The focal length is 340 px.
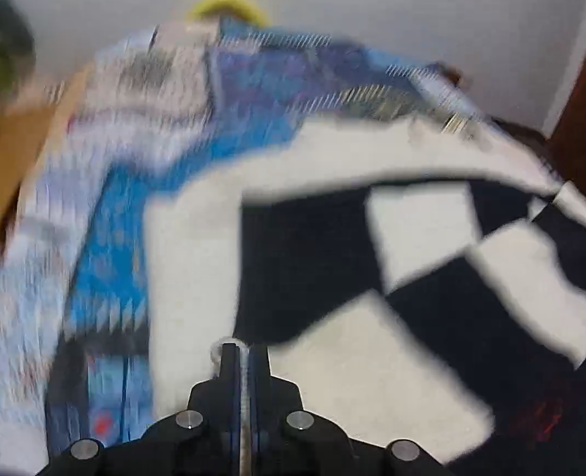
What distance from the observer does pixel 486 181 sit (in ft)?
0.96

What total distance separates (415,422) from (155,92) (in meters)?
0.57

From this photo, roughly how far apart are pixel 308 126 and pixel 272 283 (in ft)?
0.61

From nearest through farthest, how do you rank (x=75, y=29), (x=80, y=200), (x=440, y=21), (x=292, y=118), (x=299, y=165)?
(x=299, y=165) < (x=80, y=200) < (x=292, y=118) < (x=75, y=29) < (x=440, y=21)

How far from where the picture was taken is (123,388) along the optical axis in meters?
0.19

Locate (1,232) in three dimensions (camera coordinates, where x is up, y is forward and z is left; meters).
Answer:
(0.018, 0.322, 0.380)

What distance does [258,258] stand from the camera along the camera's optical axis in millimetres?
228

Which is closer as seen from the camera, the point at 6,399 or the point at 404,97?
the point at 6,399

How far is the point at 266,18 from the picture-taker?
1.21 metres

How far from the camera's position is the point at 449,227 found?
0.25m

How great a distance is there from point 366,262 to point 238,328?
9.5 centimetres

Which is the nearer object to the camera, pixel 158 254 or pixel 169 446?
pixel 169 446

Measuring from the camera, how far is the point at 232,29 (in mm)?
652

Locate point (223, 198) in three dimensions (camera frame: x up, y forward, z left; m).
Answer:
(0.031, 0.257, 0.054)

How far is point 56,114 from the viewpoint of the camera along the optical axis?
1.529ft

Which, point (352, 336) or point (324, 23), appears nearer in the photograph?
point (352, 336)

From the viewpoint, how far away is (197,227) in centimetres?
23.7

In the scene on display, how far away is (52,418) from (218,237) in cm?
18.1

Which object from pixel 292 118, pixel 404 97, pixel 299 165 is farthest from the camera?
pixel 404 97

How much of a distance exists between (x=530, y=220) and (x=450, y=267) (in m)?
0.14

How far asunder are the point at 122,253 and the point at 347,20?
4.814 ft

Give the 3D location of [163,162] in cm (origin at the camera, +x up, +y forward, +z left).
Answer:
(10.5, 42.4, 17.1)

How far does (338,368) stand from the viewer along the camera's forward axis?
0.17m
